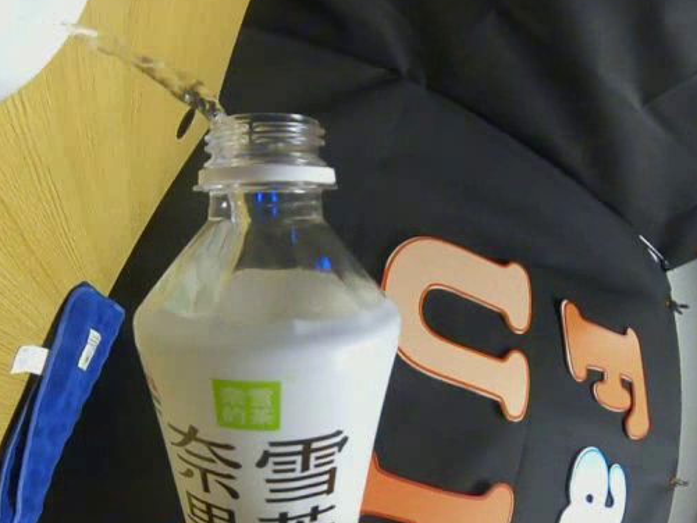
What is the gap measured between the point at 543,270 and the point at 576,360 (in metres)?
0.211

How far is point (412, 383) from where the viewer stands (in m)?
0.611

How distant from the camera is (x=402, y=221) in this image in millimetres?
692

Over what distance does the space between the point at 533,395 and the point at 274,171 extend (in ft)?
2.455

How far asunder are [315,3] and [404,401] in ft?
2.540

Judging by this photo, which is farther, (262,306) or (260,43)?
(260,43)

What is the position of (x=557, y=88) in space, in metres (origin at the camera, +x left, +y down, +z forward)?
(-0.450, -0.427, 0.804)

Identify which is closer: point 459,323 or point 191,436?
point 191,436

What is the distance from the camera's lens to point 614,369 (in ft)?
2.699

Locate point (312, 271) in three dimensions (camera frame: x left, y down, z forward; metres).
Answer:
(0.007, 0.002, 0.085)

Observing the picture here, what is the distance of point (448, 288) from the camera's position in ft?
2.269

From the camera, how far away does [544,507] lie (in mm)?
624

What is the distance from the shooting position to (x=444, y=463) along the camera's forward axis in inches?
22.70

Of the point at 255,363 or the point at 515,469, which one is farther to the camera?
the point at 515,469

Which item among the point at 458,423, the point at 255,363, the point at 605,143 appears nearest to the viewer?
the point at 255,363

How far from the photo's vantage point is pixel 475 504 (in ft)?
1.840

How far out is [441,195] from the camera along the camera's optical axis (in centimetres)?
72.0

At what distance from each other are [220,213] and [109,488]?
50.8 centimetres

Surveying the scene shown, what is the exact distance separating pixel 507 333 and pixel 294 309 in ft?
2.327

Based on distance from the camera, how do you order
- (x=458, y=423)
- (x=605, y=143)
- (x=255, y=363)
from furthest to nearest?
(x=605, y=143), (x=458, y=423), (x=255, y=363)

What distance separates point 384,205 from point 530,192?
31.2 centimetres

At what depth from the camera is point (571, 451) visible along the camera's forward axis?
2.303ft

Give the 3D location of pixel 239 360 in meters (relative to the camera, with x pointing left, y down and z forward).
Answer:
(0.018, 0.019, 0.070)
